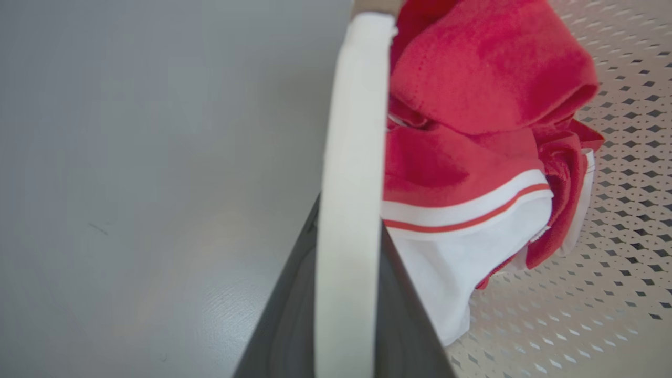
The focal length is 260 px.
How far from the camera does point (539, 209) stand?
13.3 cm

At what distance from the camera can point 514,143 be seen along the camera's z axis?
0.442 feet
